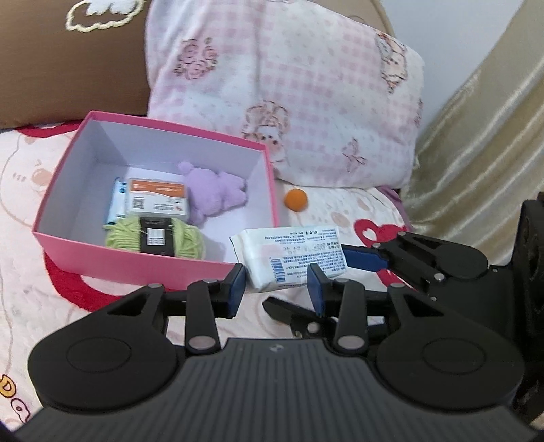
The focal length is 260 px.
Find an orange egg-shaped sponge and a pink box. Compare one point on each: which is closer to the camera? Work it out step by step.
Orange egg-shaped sponge: at (295, 200), depth: about 46.8 cm
Pink box: at (110, 146), depth: about 33.7 cm
Depths: 33.7 < 46.8
Closer: pink box
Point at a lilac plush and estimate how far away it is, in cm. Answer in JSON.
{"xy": [214, 192], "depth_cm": 38.6}
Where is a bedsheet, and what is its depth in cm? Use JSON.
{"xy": [359, 221], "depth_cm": 54.1}
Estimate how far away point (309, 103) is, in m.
0.45
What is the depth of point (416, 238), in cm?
18.4
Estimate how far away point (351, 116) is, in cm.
49.3
